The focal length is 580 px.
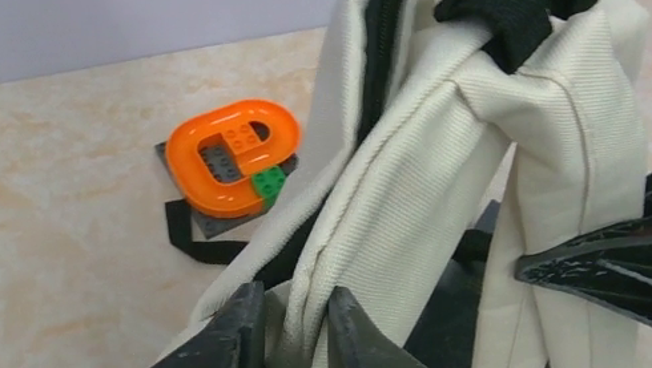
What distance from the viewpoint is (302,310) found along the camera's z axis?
0.443ft

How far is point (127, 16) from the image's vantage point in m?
0.648

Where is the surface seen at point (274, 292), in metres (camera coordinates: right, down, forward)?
(-0.013, 0.027, 0.140)

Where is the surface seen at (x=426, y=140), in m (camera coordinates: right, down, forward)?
(0.026, -0.011, 0.155)

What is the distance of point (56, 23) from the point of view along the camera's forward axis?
62.2cm

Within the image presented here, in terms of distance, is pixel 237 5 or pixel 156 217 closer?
pixel 156 217

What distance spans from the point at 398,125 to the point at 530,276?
0.527 ft

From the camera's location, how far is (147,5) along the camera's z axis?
2.124ft

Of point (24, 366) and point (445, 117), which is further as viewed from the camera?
point (24, 366)

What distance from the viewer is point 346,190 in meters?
0.141

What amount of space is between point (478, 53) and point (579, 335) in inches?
7.56

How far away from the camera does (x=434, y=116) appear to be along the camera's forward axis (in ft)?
0.505

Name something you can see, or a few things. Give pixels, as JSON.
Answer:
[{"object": "orange ring", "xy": [234, 157]}]

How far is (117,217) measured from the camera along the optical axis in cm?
55.7

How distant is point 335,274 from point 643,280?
0.591 ft

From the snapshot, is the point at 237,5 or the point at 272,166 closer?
the point at 272,166

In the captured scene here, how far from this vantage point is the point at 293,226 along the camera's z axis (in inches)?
5.77

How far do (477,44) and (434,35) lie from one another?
1.2cm
